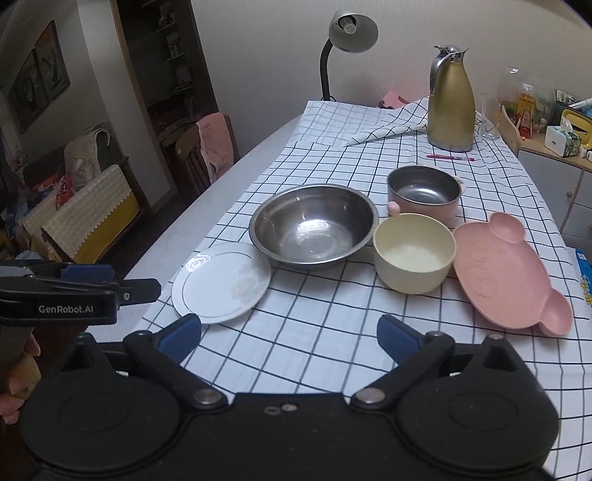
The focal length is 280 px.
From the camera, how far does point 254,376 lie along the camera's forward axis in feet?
0.910

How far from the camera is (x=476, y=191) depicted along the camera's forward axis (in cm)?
47.3

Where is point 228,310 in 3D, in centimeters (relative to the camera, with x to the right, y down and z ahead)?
(-8.9, 9.1, 34.7)

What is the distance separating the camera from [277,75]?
103.7 centimetres

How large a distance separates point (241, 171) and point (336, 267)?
0.413 meters

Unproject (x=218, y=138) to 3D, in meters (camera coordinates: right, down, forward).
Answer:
(-0.354, -0.472, 1.170)

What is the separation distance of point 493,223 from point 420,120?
21.13 inches

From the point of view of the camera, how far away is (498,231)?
35.4 cm

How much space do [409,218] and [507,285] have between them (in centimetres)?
17.7

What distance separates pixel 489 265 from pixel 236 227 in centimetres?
43.0

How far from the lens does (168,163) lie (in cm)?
215.3

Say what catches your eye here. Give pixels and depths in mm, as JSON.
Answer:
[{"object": "pink bear plate", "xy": [507, 272], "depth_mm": 311}]

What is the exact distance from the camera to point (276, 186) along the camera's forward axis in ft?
1.917

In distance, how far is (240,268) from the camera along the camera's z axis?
40.8 cm

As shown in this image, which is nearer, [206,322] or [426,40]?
[206,322]

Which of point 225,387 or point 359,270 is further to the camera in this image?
point 359,270

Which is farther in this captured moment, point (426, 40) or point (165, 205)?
point (165, 205)

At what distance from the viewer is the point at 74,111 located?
60.01 inches
